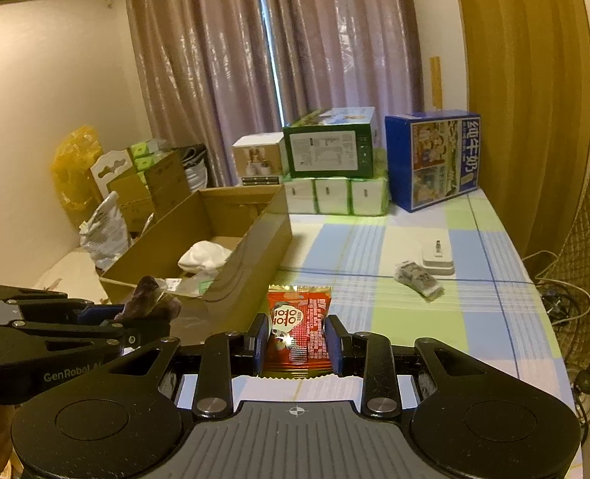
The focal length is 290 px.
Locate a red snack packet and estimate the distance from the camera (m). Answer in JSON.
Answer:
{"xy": [299, 325], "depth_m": 0.138}

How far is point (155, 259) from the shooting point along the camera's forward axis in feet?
1.69

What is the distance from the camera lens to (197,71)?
154.2 cm

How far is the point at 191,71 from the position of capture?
61.78 inches

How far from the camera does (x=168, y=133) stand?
6.305ft

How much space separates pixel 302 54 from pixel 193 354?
170.1 centimetres

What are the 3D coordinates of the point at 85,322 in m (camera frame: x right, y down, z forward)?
(-0.143, 0.055, 0.154)

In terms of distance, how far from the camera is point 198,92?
5.312 ft

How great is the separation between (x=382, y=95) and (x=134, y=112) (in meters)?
1.75

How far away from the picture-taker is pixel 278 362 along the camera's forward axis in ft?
0.41

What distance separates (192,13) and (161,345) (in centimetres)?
202.1

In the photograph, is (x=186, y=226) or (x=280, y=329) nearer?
(x=280, y=329)

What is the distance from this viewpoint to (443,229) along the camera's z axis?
598 millimetres

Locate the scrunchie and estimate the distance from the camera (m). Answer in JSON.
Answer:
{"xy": [150, 300], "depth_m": 0.175}

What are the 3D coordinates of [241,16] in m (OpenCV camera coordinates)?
(-0.311, -1.318, 1.321)

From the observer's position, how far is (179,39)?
1461 mm

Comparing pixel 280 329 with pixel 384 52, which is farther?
pixel 384 52

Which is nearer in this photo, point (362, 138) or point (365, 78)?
point (362, 138)

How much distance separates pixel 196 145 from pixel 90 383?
193.4 cm
